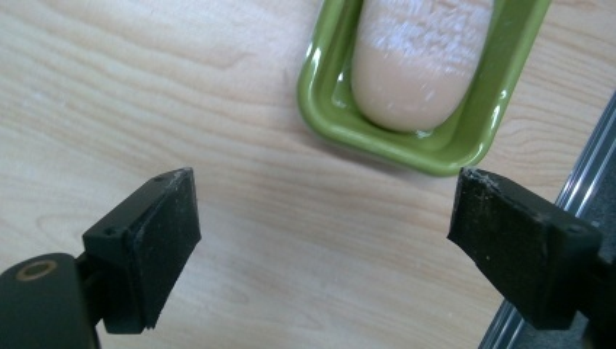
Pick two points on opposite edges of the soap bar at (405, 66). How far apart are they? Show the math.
Physical size: about 5.4 cm
Edges: (352, 66), (475, 66)
Size in pixels = 475 - 352 = 123 px
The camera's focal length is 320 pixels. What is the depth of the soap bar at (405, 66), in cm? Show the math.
Distance = focal length * physical size / size in pixels = 320 * 5.4 / 123 = 14.0 cm
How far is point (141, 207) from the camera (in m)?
0.07
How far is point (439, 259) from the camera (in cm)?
19.0
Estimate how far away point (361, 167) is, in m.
0.18
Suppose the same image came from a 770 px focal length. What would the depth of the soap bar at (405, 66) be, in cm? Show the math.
Distance = focal length * physical size / size in pixels = 770 * 5.4 / 123 = 33.8 cm
